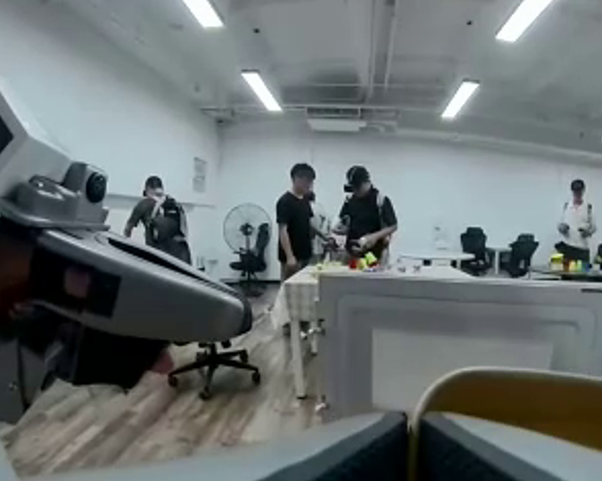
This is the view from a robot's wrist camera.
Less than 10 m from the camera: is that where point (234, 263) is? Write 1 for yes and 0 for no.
1

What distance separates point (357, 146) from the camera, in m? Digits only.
5.05

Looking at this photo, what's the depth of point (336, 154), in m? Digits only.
5.09

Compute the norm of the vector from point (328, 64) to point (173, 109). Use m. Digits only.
2.21

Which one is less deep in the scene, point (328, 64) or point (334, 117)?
point (328, 64)

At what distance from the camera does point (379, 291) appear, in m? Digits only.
0.33

